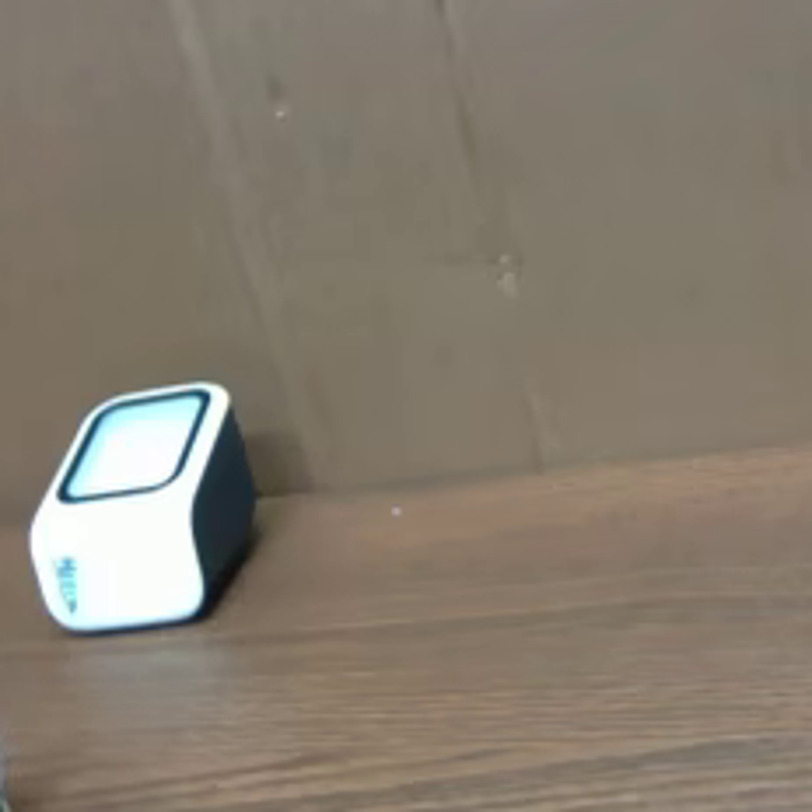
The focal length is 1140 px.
* **the scanner at 145,512 measured width:** 117 millimeters
